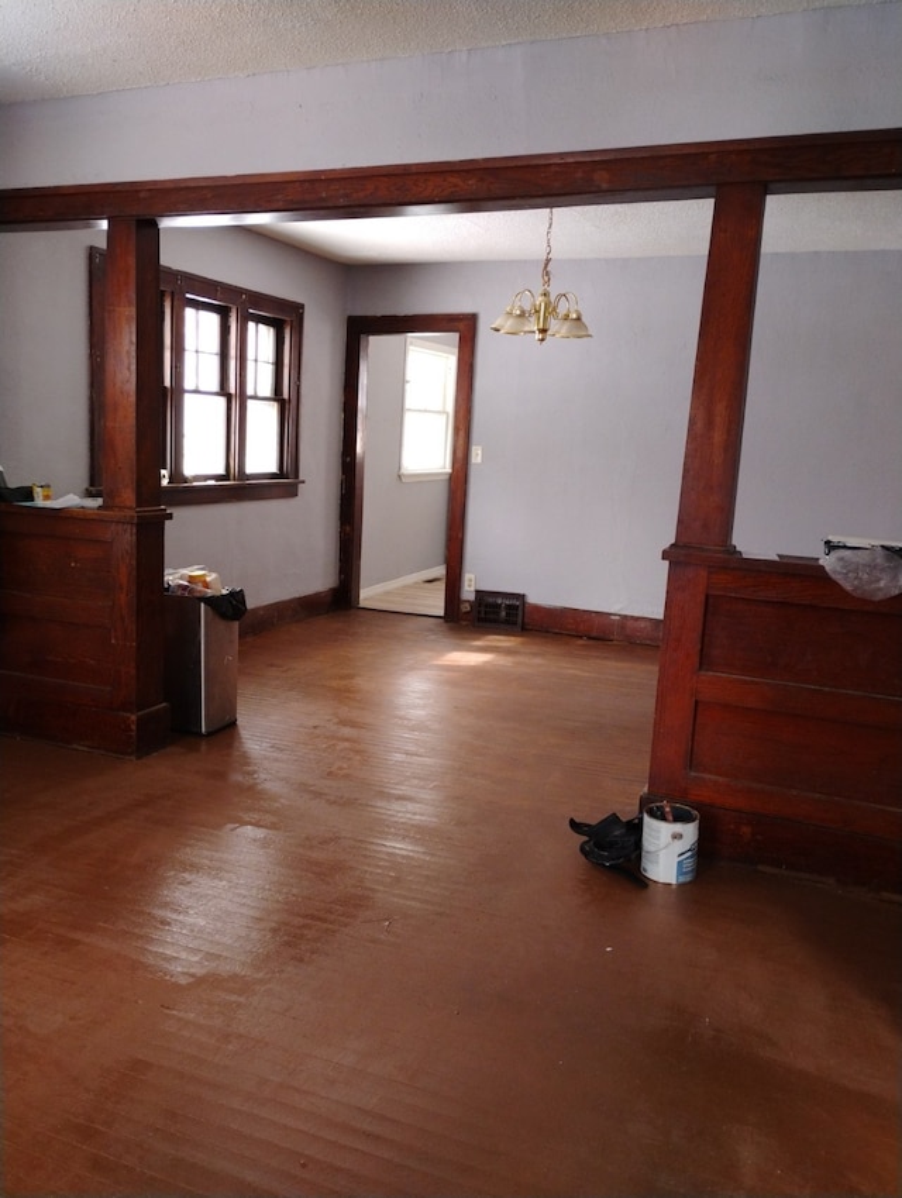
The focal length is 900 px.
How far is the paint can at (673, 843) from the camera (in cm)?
302.5
